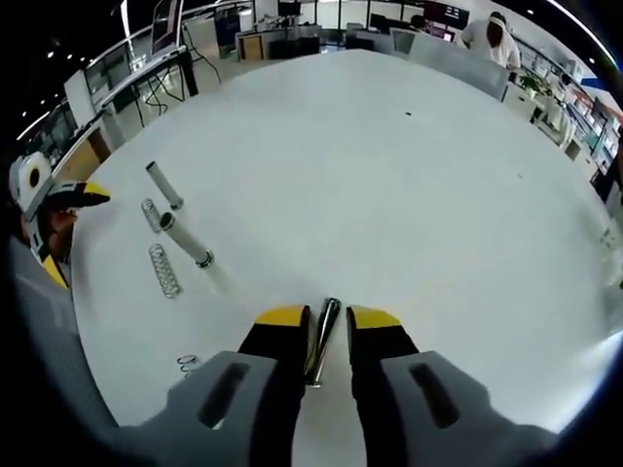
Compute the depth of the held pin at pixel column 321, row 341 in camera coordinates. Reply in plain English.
The held pin at pixel column 321, row 341 appears at a camera distance of 4.3 in.
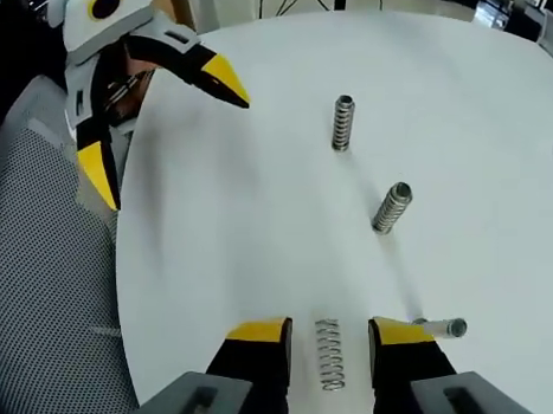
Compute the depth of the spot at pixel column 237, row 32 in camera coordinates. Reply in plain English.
The spot at pixel column 237, row 32 appears at a camera distance of 16.0 in.
